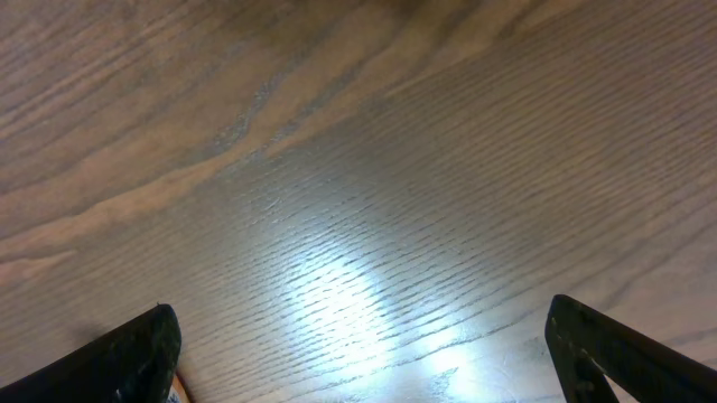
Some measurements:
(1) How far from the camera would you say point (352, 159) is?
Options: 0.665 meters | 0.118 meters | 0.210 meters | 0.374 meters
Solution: 0.210 meters
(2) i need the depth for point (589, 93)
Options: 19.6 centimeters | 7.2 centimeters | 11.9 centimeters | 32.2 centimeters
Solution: 19.6 centimeters
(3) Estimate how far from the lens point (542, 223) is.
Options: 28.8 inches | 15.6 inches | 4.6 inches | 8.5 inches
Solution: 8.5 inches
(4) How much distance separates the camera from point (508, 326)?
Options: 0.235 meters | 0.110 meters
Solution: 0.235 meters
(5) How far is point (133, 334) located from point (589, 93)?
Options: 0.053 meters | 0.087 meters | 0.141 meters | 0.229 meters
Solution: 0.229 meters
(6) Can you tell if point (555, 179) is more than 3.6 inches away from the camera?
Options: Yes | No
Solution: Yes
